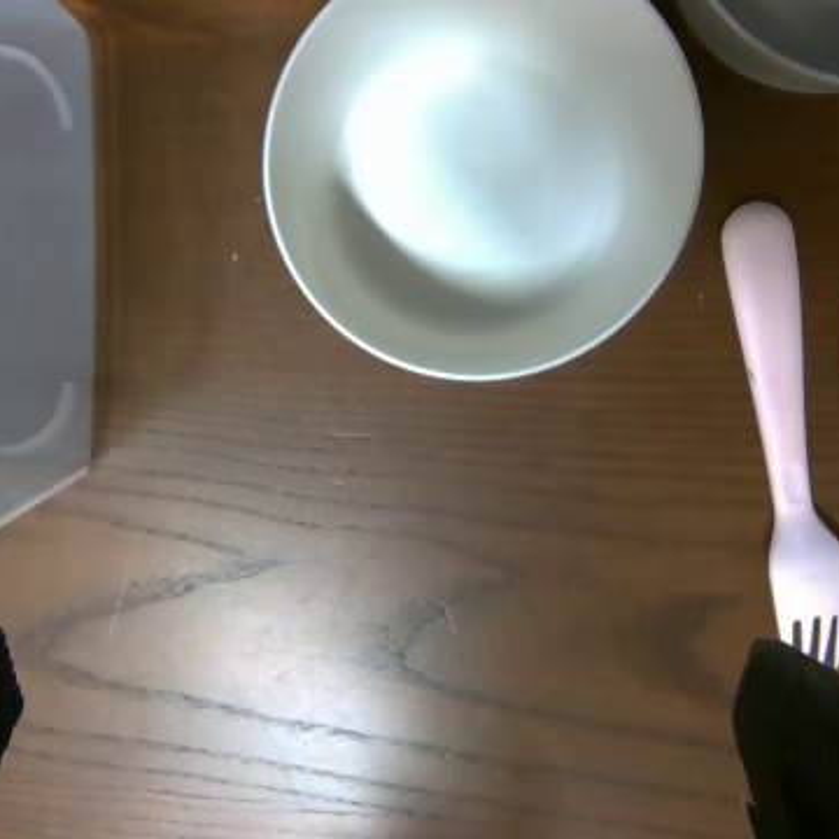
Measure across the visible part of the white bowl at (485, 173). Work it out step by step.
True span ≈ 11.8 cm
Opposite edges: (264, 191), (700, 191)
Span in the image = 700 - 264 = 436 px
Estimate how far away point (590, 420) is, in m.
0.26
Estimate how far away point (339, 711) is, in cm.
28.1
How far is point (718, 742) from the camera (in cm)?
26.5
